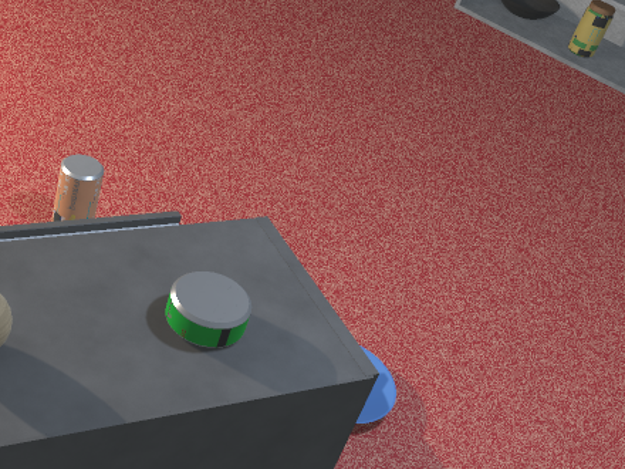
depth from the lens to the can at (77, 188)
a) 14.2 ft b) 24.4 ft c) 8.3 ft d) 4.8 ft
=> d
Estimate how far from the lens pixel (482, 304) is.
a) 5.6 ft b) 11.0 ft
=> a
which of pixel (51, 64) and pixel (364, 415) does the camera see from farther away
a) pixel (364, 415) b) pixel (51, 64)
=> b
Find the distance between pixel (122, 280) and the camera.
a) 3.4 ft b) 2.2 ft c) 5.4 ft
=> a
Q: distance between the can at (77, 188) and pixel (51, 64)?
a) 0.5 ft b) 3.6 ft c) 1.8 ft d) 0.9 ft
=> c
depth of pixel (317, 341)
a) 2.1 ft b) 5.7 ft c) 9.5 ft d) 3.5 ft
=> d
